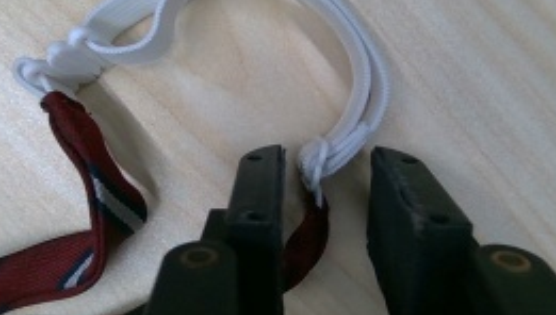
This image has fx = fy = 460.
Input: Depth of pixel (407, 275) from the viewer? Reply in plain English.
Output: The camera depth at pixel (407, 275) is 75 mm.
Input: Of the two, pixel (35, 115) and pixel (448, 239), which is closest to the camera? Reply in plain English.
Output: Weighing pixel (35, 115) against pixel (448, 239) for camera distance, the nearer is pixel (448, 239).
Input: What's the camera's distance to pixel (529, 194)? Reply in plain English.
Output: The camera depth at pixel (529, 194) is 115 mm.
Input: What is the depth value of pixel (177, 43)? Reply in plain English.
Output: The photo places pixel (177, 43) at a depth of 112 mm.
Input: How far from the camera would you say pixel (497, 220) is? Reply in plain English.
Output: The estimated depth of pixel (497, 220) from the camera is 116 mm.
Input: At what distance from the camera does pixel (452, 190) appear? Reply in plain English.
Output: The range from the camera to pixel (452, 190) is 115 mm.
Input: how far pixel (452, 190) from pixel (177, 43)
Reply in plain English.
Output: distance from pixel (452, 190) to pixel (177, 43) is roughly 77 mm
